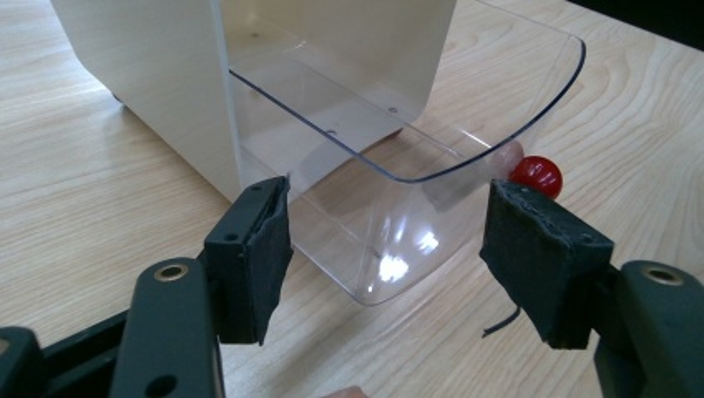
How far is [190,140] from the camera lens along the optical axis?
0.163 meters

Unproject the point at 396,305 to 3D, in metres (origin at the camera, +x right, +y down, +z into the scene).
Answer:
(0.018, 0.043, 0.146)

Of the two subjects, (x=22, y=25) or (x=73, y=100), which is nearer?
(x=73, y=100)

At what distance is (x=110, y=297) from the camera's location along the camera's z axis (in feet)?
0.444

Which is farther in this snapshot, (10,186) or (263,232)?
(10,186)

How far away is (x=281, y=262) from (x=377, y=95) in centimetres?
18.5

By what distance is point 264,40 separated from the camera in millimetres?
290

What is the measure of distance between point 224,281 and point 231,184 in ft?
0.295

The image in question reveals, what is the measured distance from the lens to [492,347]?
138 mm

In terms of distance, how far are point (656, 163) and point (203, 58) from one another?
0.275m

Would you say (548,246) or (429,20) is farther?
(429,20)

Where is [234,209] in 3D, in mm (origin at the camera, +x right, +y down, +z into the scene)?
(-27, 2, 84)

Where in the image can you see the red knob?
(537,176)

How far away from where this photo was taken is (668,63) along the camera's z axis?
0.349 metres

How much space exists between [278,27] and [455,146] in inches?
7.38

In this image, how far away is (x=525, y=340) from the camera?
14.2 cm

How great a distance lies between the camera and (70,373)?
0.193 feet

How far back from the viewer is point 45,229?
0.152 meters
